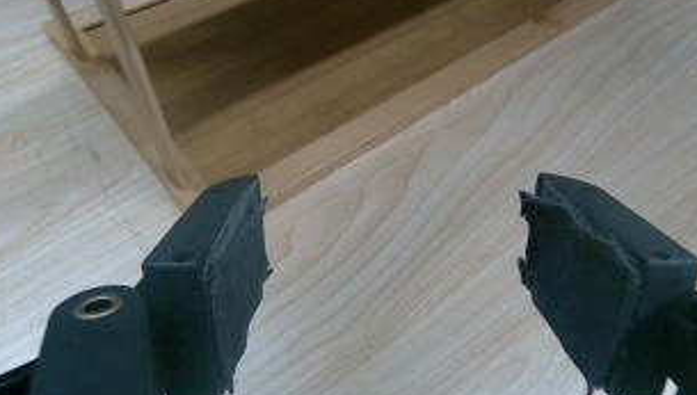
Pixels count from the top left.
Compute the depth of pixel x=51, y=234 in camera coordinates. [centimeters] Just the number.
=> 27.0
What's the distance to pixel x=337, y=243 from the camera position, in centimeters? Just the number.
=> 27.3
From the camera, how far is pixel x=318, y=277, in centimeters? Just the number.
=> 26.0
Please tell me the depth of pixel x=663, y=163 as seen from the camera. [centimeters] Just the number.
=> 31.7
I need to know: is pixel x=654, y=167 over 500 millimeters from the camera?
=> no
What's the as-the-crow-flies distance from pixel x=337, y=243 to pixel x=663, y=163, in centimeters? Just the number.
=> 22.2
